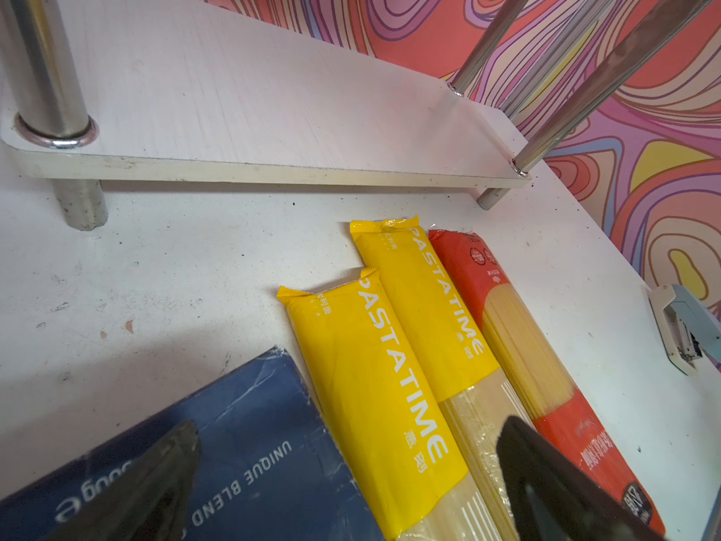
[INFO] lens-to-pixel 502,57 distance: 28 inches
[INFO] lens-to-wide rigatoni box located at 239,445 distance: 4 inches
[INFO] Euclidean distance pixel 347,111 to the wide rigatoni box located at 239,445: 11 inches
